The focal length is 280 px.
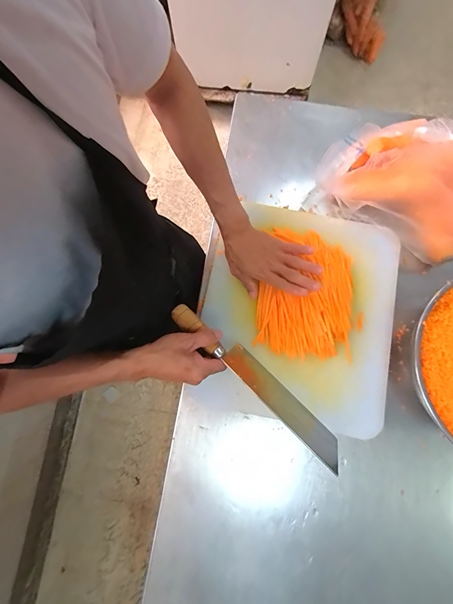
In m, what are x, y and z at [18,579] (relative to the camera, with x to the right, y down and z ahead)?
(-0.869, 1.159, 1.187)

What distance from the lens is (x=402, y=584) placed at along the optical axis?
1.586ft

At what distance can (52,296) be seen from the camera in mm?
250

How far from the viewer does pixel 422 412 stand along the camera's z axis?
20.42 inches

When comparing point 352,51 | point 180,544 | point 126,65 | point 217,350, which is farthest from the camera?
point 352,51

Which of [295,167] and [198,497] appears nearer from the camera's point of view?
[198,497]

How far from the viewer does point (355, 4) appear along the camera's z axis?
1664 millimetres

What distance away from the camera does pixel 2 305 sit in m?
0.21

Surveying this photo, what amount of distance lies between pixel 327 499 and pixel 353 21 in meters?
2.47

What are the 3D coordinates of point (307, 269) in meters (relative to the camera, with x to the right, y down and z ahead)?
(0.138, -0.056, 0.482)

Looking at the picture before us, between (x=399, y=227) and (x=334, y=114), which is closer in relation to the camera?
(x=399, y=227)

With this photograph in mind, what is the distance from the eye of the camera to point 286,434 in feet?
1.70

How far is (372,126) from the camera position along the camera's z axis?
0.54 meters

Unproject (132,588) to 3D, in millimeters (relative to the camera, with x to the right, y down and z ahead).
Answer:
(-430, 1320, 1307)

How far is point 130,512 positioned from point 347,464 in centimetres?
125.7

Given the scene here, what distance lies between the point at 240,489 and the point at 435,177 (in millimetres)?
621

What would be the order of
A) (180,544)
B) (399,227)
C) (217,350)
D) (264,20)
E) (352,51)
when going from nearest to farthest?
1. (217,350)
2. (180,544)
3. (399,227)
4. (264,20)
5. (352,51)

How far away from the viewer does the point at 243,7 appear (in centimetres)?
134.8

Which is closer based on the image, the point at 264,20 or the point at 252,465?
the point at 252,465

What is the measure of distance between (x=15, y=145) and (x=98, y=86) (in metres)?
0.09

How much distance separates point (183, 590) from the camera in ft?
1.54

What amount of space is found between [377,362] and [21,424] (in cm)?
122.9

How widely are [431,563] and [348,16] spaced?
2.55 meters
